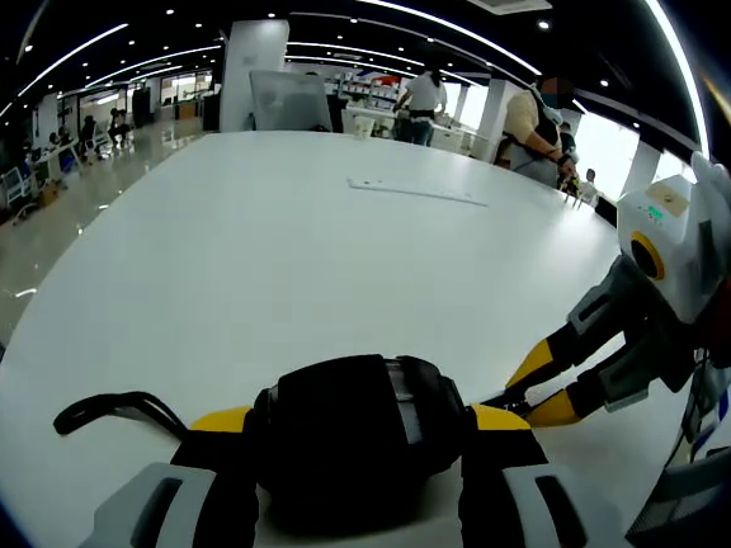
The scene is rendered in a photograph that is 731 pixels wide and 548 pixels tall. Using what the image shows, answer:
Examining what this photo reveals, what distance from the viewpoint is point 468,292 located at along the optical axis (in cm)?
27.2

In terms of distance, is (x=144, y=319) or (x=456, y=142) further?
(x=456, y=142)

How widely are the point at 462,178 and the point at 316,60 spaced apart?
6228 mm

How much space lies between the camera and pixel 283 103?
0.910m

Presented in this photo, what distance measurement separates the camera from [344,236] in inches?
12.46

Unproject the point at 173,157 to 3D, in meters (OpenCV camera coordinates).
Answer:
(-0.508, -0.315, 0.528)

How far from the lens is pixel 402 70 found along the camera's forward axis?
481.8cm

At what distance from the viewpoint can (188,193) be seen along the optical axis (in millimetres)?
360

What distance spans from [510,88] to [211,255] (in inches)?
245.72

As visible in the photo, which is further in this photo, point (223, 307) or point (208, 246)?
point (208, 246)

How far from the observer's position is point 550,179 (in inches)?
44.18

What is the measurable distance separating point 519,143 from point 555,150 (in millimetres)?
200

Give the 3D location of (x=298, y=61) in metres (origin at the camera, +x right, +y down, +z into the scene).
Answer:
(-1.502, -4.804, 4.500)

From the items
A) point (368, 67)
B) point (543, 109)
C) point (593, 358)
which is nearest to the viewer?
point (593, 358)

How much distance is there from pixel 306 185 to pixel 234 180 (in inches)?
5.29

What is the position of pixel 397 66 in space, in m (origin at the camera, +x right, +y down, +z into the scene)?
(0.714, -4.772, 4.769)

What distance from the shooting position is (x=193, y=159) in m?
0.521

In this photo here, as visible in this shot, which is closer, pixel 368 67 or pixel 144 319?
pixel 144 319

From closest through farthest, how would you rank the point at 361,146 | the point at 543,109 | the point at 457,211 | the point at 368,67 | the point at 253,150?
the point at 457,211
the point at 253,150
the point at 361,146
the point at 543,109
the point at 368,67

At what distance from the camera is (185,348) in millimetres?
161

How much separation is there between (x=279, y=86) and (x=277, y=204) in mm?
860

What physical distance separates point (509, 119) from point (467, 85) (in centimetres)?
535.5

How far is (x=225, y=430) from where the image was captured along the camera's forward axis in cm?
7.5
